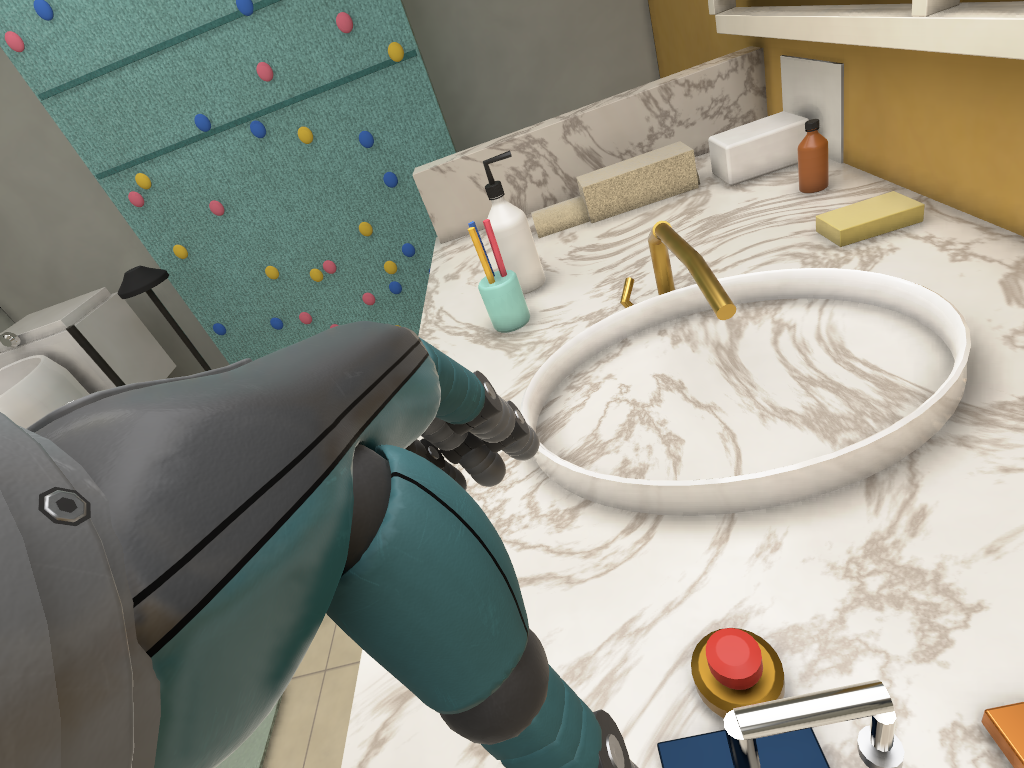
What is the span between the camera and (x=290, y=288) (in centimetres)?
237.6

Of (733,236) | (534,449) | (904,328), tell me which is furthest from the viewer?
(733,236)

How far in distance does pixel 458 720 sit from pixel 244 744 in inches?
71.60

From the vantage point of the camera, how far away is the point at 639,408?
0.754 m

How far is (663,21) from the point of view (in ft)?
6.724

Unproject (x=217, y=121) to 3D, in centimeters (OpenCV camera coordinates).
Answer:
(-105.3, -93.8, 201.5)

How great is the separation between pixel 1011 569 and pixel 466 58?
235.8cm

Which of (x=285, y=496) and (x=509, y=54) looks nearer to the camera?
(x=285, y=496)

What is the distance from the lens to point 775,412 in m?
0.670

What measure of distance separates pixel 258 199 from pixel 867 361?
2.156m

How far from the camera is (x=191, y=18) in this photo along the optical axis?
1.846 meters

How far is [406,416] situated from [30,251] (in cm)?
331.9

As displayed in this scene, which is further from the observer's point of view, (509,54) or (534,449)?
(509,54)

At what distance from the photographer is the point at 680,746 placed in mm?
416

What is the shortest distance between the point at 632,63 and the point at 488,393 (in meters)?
2.506

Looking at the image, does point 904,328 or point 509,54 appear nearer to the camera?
point 904,328

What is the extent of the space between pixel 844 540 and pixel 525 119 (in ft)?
7.367

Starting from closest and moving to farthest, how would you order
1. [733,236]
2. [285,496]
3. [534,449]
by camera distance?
[285,496] → [534,449] → [733,236]

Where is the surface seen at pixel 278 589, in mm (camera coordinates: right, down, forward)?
(-26, 23, 64)

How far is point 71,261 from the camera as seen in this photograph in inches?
102.02

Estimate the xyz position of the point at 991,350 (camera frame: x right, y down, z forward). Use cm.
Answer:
(54.5, -3.8, 64.1)

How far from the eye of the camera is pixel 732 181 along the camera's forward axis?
4.113 ft

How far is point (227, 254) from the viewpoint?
228.2cm
